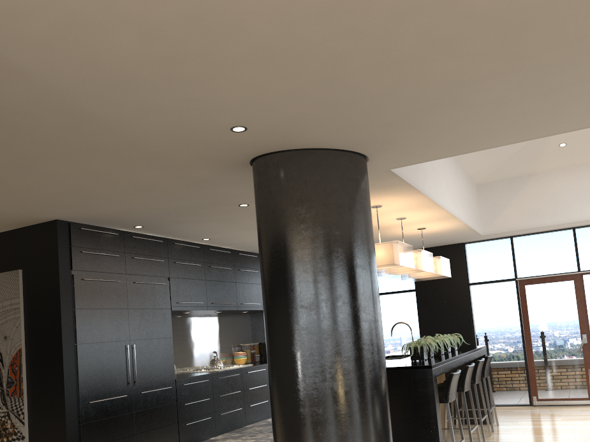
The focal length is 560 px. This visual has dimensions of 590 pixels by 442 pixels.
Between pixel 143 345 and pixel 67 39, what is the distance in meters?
4.33

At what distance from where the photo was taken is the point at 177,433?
20.8 ft

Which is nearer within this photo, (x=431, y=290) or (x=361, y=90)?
(x=361, y=90)

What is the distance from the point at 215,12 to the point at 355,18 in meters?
0.58

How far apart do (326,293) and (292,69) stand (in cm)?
159

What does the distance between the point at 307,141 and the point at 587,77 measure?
1.70 m

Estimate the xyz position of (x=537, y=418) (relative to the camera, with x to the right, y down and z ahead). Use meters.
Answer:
(3.36, 2.73, 7.50)

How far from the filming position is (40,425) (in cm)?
523

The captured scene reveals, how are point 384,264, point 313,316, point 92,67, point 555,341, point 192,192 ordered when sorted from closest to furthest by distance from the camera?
point 92,67 → point 313,316 → point 192,192 → point 384,264 → point 555,341

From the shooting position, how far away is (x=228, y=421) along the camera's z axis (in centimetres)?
725

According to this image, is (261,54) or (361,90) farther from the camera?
(361,90)

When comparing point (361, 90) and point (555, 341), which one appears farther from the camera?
point (555, 341)

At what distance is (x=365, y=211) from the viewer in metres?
4.15

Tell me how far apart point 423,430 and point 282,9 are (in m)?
3.93

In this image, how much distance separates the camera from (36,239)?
18.3 ft

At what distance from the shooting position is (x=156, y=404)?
20.1 feet

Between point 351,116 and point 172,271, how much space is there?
3.99m

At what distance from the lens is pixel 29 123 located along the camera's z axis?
322 centimetres

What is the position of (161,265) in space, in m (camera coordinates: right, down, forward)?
(-1.58, 0.53, 6.64)

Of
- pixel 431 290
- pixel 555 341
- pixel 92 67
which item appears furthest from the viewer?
pixel 431 290

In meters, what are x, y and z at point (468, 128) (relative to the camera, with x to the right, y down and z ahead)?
(1.17, -0.62, 3.87)

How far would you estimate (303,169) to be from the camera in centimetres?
399

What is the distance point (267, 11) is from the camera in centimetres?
234
